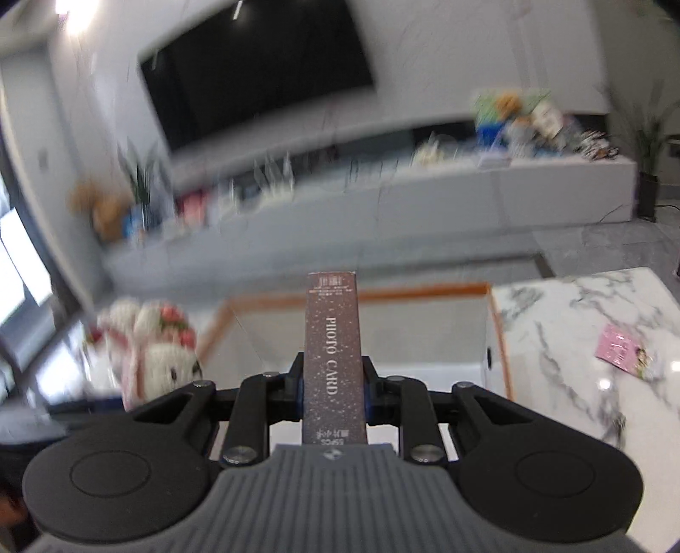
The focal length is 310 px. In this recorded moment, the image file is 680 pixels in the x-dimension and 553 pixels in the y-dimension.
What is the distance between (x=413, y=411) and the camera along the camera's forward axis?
7.6cm

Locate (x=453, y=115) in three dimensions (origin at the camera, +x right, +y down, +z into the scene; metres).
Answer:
(0.583, -0.793, 1.217)

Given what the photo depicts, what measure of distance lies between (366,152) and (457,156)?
0.457m

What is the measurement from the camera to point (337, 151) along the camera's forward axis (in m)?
1.509

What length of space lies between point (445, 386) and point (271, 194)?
155.5 centimetres

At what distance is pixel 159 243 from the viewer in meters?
1.732

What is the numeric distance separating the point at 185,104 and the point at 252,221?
826 millimetres

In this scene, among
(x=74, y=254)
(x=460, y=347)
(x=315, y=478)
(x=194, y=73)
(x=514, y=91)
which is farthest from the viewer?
(x=74, y=254)

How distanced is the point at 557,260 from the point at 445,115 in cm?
81.3

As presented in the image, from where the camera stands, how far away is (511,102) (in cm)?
106.7

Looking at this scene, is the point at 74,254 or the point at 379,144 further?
the point at 74,254

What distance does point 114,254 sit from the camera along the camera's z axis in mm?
1963

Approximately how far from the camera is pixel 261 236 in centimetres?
156.2

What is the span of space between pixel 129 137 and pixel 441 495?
237.0 centimetres

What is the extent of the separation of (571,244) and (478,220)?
468 mm

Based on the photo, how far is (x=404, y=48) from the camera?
1.079 m

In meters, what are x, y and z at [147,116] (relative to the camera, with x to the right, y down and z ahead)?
(-1.150, -1.099, 1.574)

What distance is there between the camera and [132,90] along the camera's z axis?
1.472m

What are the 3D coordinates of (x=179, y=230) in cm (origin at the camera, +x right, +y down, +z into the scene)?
(-88.1, -34.3, 173.0)

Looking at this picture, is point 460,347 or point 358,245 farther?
point 358,245

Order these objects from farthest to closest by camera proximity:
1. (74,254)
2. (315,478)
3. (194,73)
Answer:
(74,254), (194,73), (315,478)

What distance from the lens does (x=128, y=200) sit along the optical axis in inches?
76.77
